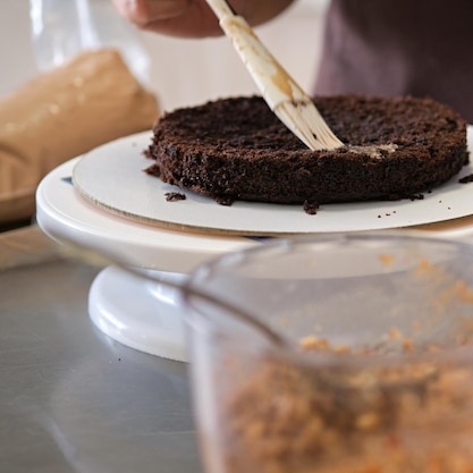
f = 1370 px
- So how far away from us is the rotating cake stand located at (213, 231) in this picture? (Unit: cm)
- 69.5 centimetres
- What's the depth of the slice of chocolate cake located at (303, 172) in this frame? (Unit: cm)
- 72.3 centimetres
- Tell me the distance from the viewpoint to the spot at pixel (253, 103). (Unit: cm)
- 87.8 centimetres
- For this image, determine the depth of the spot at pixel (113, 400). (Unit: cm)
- 67.9 centimetres
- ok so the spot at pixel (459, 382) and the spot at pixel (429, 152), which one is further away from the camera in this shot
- the spot at pixel (429, 152)
